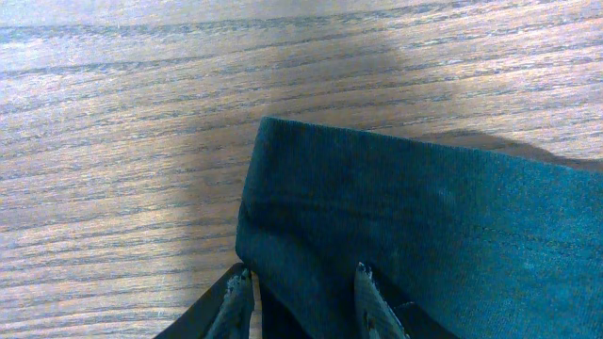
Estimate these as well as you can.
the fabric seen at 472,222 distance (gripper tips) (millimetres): 55
